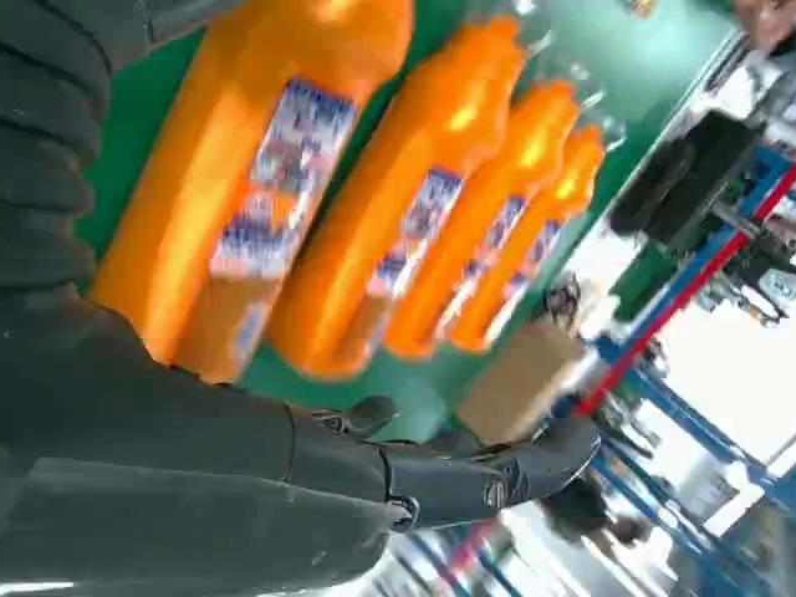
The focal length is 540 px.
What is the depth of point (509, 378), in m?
0.989
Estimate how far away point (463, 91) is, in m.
0.333
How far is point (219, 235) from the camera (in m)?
0.265
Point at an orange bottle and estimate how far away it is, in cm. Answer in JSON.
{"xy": [506, 180], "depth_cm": 44.1}
